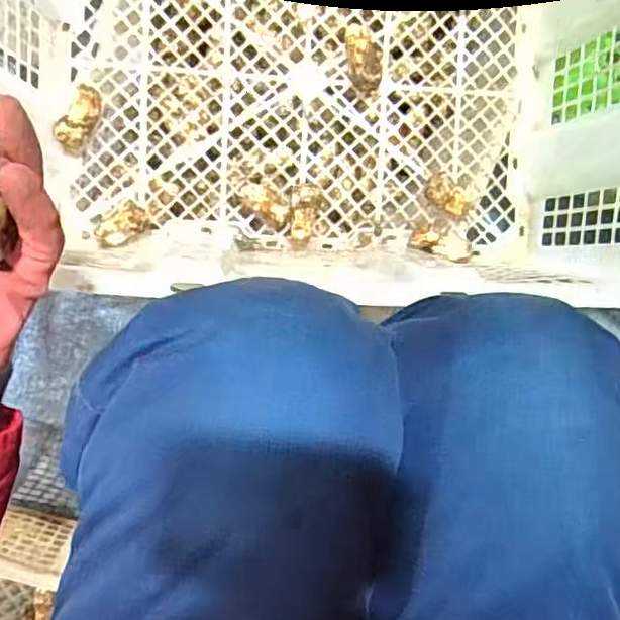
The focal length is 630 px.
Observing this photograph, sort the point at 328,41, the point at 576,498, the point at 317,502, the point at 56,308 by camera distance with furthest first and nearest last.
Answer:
the point at 328,41 → the point at 56,308 → the point at 576,498 → the point at 317,502

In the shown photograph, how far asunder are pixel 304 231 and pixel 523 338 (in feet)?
0.884

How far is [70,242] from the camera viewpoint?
509 mm

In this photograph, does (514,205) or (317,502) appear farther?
(514,205)

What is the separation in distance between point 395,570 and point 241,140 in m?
0.363

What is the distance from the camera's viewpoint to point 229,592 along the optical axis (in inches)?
9.34

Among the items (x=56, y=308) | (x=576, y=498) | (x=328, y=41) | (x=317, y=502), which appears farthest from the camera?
(x=328, y=41)

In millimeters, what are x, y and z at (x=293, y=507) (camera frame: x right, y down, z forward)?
(-6, 76, 242)

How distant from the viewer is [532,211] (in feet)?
1.836

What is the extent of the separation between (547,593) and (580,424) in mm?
75

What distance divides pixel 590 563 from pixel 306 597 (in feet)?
0.422

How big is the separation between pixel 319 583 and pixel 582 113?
42.4 cm

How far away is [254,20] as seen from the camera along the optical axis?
52.0 cm

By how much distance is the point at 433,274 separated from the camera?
0.426m

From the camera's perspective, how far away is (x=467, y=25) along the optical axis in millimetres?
540

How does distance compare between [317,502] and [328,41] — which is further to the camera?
[328,41]

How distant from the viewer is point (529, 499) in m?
0.280

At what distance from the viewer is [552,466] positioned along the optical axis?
280 millimetres

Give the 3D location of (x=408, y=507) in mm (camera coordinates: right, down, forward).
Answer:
(48, 96, 304)

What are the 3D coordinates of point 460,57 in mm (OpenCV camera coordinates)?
(131, -219, 543)

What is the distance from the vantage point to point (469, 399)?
294 millimetres

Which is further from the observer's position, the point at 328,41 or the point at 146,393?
the point at 328,41

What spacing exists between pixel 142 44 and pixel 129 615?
43.5 centimetres
